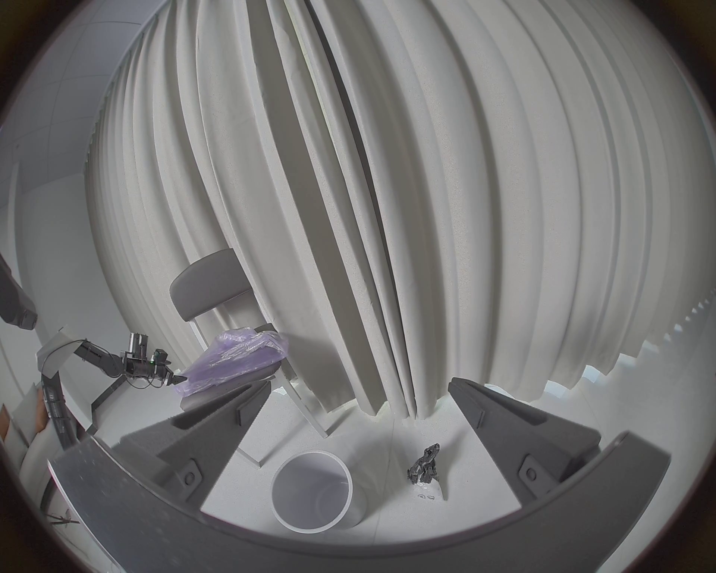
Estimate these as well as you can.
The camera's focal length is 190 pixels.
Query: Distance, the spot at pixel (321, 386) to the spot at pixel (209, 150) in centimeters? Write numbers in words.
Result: ninety-one centimetres
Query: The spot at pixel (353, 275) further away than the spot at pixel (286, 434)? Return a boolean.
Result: false
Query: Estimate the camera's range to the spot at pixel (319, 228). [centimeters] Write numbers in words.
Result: forty-six centimetres
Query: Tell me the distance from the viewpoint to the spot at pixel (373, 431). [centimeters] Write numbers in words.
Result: sixty-six centimetres
